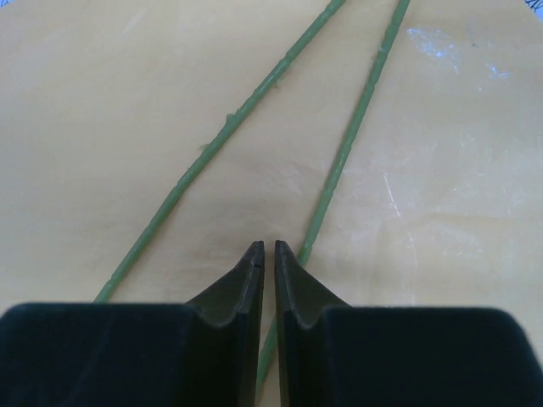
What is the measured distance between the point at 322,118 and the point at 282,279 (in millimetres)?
82

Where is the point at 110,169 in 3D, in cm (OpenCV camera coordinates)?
(-7.7, -1.8, 15.8)

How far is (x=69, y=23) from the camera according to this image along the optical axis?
163 mm

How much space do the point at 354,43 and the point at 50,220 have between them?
0.166m

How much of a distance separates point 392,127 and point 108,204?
0.449 feet

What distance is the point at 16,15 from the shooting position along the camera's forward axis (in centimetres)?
16.6

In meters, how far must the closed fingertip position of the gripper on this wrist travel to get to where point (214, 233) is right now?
0.026

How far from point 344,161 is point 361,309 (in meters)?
0.123

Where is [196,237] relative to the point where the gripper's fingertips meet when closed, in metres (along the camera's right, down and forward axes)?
(-0.033, -0.005, 0.005)

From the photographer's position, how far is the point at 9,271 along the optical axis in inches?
6.30

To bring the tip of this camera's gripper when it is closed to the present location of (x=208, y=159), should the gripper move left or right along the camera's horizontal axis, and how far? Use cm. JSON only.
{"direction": "left", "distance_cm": 2.8}

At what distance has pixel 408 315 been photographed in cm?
3.4

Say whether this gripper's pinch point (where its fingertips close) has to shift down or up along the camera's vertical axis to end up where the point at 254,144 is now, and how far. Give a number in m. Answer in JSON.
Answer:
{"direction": "up", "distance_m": 0.048}

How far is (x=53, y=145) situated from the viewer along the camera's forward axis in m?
0.161

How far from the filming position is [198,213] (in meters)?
0.154

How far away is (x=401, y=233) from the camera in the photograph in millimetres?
148

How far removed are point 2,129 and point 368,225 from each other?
18.4 centimetres

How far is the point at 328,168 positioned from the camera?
151 millimetres

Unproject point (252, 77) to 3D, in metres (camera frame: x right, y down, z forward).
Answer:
(-0.009, -0.060, 0.155)

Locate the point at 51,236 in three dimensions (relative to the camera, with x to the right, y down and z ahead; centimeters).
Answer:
(-10.6, 1.4, 15.9)

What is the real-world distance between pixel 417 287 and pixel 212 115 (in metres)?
0.121

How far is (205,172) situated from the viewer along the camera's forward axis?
155mm
